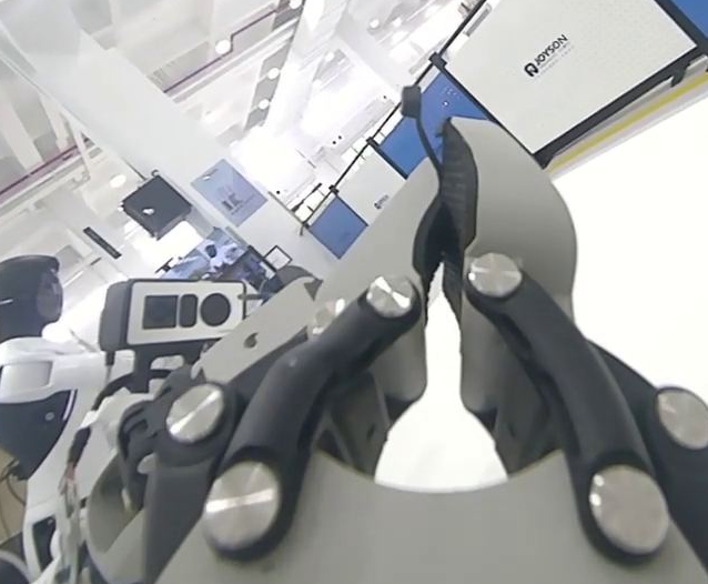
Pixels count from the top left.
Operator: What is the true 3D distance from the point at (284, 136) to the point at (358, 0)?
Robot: 2.752 metres
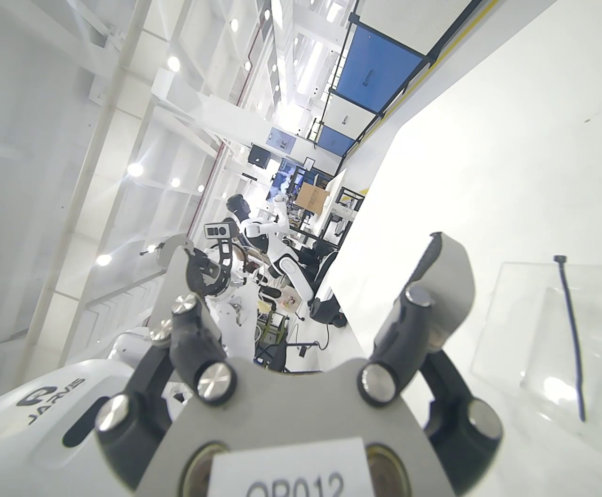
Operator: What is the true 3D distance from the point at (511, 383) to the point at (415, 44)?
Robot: 3.145 metres
